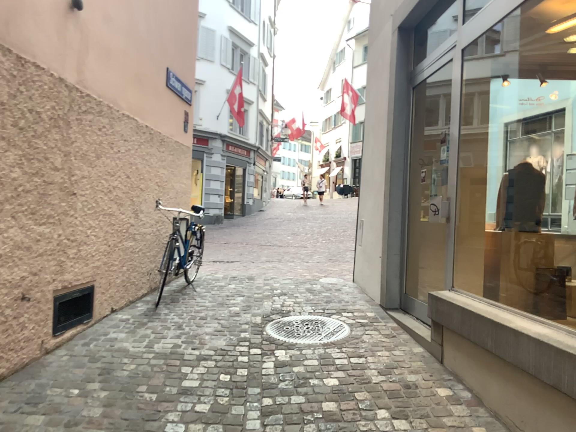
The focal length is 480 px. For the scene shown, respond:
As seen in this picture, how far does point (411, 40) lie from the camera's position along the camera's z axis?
178 inches

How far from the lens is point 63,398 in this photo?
2658 millimetres

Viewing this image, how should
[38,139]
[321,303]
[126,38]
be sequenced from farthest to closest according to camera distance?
1. [321,303]
2. [126,38]
3. [38,139]

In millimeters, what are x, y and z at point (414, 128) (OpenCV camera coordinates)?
(1264, -851, 4621)

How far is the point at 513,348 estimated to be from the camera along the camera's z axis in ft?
7.51

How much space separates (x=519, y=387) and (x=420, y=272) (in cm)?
235

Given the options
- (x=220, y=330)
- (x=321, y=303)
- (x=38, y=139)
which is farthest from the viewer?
(x=321, y=303)

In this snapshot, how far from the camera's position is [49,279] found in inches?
128

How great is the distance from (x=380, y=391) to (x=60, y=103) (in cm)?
285

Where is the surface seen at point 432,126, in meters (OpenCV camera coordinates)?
(1.45, -0.88, 4.67)

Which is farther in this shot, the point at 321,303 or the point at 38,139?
the point at 321,303

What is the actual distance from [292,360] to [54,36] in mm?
2763

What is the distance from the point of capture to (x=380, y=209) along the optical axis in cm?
479

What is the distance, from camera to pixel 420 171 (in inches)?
183

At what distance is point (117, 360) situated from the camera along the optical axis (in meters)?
3.28

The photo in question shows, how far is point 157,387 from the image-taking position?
2.89 metres

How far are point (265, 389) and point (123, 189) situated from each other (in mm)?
2427

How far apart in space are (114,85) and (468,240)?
3635 millimetres

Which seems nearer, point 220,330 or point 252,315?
point 220,330

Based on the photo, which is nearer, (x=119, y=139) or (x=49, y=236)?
(x=49, y=236)

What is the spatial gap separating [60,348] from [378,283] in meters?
2.88

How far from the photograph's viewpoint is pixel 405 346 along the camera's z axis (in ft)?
11.8

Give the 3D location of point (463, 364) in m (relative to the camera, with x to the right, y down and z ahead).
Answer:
(1.07, 0.88, 2.84)
